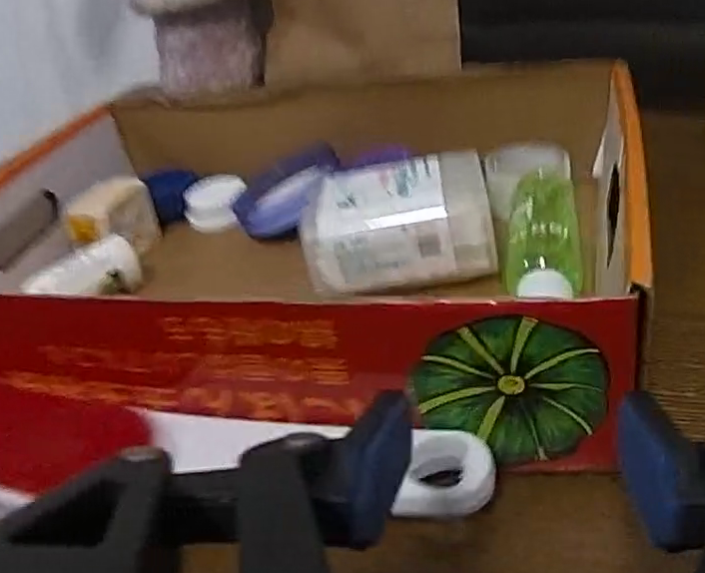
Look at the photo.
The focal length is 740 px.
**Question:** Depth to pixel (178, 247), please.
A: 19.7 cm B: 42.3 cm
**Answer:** B

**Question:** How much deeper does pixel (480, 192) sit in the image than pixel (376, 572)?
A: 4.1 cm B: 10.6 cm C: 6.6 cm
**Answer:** B

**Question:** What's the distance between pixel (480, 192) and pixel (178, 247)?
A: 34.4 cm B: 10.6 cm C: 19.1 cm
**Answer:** C

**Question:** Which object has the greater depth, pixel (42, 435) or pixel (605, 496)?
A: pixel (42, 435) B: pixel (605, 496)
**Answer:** A

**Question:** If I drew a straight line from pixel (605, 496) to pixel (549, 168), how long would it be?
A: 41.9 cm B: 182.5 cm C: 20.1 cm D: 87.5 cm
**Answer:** C

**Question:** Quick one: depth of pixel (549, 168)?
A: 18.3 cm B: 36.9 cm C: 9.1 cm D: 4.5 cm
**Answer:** B

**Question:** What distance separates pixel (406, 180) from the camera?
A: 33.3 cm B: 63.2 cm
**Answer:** A

